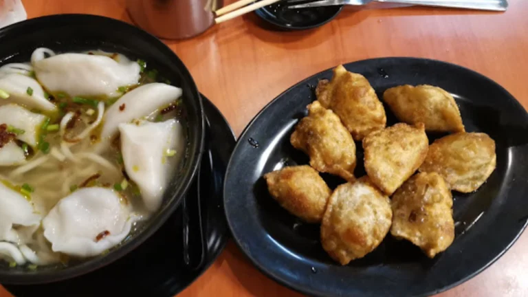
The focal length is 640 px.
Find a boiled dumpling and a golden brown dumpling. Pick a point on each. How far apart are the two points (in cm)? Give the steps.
Boiled dumpling: pixel (83, 73), depth: about 46.9 cm
Golden brown dumpling: pixel (355, 221), depth: about 46.0 cm
Difference across the image: about 22.4 cm
Depth difference = 46.9 - 46.0 = 0.9 cm
Total distance = sqrt(difference across the image^2 + depth difference^2) = sqrt(22.4^2 + 0.9^2) = 22.4 cm
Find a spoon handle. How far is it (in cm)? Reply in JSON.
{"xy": [194, 226], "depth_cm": 45.3}
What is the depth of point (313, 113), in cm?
51.0
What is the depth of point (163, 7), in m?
0.538
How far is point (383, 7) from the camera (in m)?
0.621
